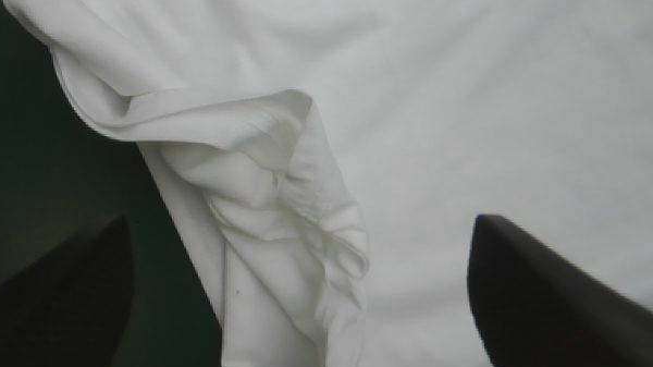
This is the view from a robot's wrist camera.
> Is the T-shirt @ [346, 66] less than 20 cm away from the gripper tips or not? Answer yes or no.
yes
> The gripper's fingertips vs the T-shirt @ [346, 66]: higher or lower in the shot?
lower
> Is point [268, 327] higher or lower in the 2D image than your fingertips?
lower
